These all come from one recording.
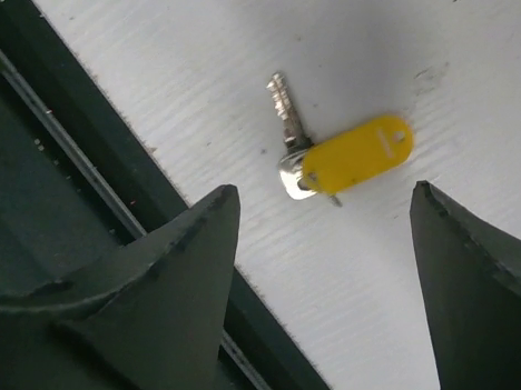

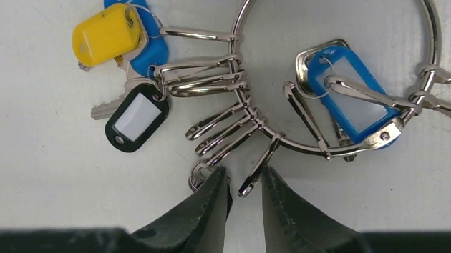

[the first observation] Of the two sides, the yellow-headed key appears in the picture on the right.
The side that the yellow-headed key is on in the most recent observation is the left.
